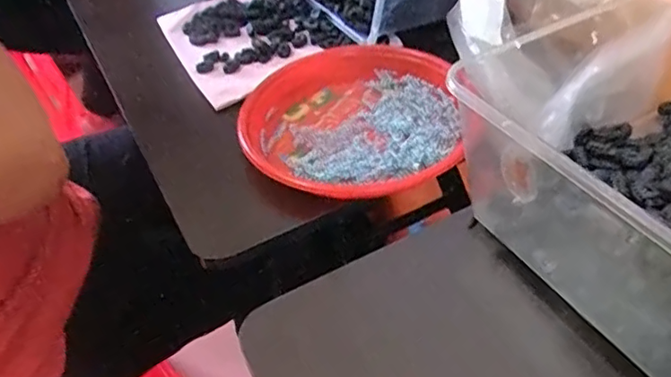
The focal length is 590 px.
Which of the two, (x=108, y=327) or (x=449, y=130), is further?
(x=108, y=327)

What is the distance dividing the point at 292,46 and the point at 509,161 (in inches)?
17.38

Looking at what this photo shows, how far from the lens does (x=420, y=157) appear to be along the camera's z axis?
560 mm

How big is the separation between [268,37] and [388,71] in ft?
0.620

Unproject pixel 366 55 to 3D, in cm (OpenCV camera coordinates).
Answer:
(3.7, -15.7, 69.3)

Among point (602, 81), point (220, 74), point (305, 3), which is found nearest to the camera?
point (602, 81)

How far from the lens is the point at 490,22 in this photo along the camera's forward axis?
2.105 feet

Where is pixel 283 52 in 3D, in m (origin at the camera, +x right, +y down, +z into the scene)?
(-0.067, -0.176, 0.761)

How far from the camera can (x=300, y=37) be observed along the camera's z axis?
0.782m

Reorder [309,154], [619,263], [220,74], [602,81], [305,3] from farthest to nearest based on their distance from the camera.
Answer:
1. [305,3]
2. [220,74]
3. [309,154]
4. [602,81]
5. [619,263]

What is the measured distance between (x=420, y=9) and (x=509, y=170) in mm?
395

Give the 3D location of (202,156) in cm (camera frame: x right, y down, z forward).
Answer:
(-15.5, -3.7, 68.4)

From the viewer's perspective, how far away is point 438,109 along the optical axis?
0.618 metres

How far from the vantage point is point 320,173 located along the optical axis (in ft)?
1.822

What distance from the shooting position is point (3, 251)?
59.3cm

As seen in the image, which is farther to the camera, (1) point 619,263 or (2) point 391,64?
(2) point 391,64

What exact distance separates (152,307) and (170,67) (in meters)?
0.320

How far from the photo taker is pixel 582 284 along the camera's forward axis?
1.349 feet

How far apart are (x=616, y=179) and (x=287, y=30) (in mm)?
469

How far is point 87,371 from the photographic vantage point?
2.206 feet

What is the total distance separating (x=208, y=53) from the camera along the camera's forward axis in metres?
0.774

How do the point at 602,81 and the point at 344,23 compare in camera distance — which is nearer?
the point at 602,81

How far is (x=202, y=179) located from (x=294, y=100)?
142mm
